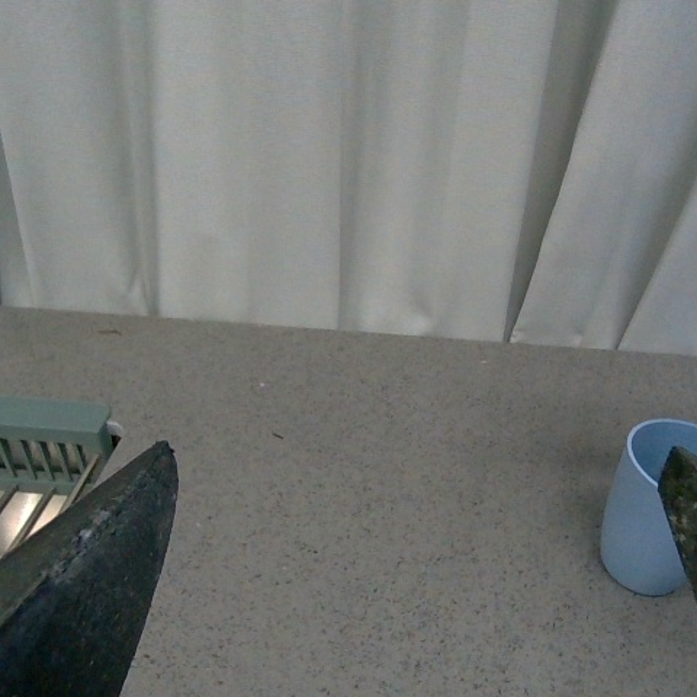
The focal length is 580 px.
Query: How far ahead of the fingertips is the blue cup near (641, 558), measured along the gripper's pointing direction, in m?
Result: Estimated 0.184 m.
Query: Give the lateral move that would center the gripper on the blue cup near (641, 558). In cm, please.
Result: Looks like 17.5 cm to the right.
